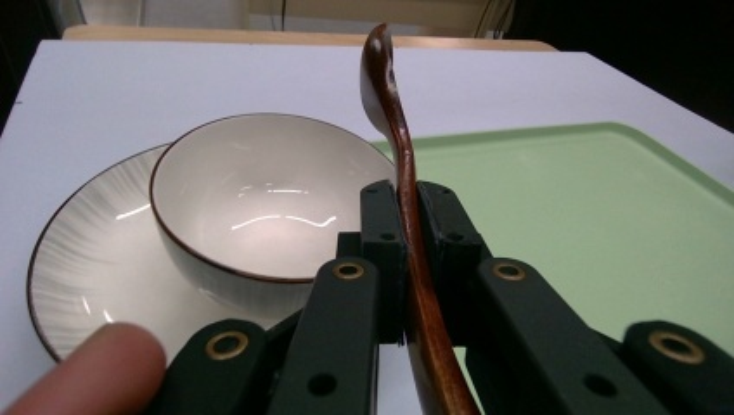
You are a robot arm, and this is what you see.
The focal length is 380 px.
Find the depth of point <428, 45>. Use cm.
Roughly 63.6 centimeters.
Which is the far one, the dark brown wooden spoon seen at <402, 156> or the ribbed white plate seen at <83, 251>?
The ribbed white plate, it's more distant.
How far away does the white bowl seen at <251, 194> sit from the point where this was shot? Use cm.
22.1 centimeters from the camera.
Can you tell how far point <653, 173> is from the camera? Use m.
Point <653, 173> sits about 0.393 meters away.
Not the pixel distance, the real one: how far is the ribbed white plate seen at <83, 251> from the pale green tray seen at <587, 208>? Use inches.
I get 14.4 inches.
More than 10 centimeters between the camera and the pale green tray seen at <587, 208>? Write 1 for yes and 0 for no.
1
